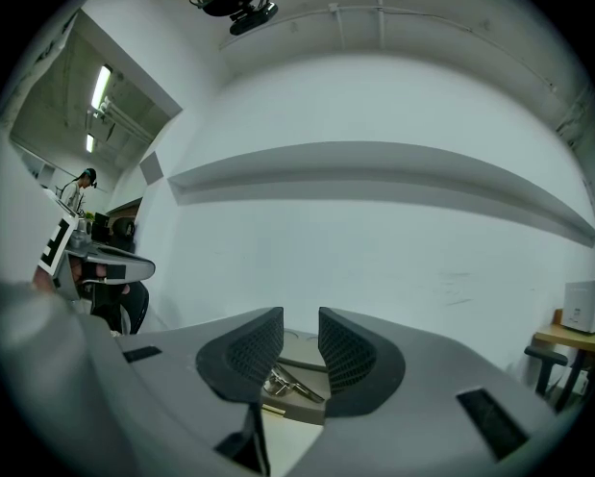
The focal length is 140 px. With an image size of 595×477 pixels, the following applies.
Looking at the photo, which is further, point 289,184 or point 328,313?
point 289,184

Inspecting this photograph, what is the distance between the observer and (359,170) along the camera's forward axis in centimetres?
57.9

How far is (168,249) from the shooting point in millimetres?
865

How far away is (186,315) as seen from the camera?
675 mm

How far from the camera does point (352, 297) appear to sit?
0.480 meters

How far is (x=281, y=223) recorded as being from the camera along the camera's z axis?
63.4cm

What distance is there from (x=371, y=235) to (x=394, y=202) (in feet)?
0.574

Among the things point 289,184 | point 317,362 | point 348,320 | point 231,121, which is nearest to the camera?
point 348,320

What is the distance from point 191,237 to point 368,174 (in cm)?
104.6

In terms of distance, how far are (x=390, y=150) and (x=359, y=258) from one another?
427 millimetres

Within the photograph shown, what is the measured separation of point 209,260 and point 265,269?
0.359 meters

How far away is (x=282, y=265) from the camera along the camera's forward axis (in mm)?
584

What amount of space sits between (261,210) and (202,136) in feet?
2.691

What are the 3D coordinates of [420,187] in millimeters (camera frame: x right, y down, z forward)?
(530, -221, 489)

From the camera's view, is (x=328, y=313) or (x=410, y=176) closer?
(x=328, y=313)

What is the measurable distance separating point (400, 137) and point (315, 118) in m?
0.354

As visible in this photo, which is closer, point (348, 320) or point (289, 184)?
point (348, 320)

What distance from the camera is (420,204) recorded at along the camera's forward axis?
1.565ft

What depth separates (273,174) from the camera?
71.9cm

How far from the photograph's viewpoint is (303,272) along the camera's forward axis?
553 millimetres

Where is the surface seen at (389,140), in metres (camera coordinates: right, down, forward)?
(0.327, -0.346, 0.400)

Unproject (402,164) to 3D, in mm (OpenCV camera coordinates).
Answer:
(437, -307, 484)

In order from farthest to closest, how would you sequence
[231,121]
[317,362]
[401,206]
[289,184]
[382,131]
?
1. [231,121]
2. [289,184]
3. [401,206]
4. [382,131]
5. [317,362]
